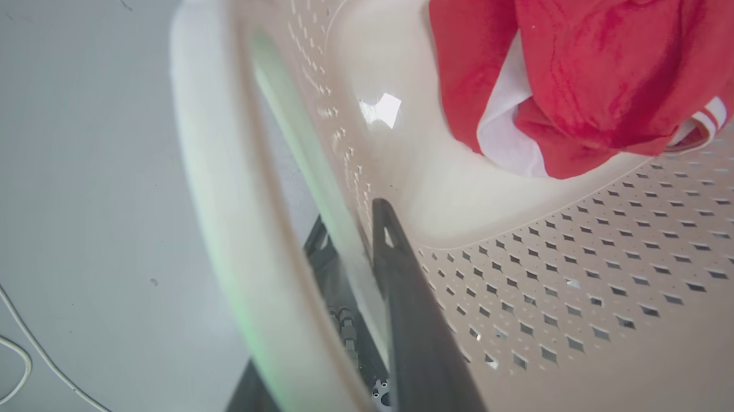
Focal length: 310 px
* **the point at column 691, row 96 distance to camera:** 158 mm
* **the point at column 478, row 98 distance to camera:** 206 mm
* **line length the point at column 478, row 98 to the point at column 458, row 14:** 58 mm
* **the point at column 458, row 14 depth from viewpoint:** 197 mm
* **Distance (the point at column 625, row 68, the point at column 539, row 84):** 57 mm
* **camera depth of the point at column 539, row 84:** 175 mm
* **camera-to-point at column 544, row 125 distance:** 205 mm
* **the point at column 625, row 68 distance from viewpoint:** 176 mm
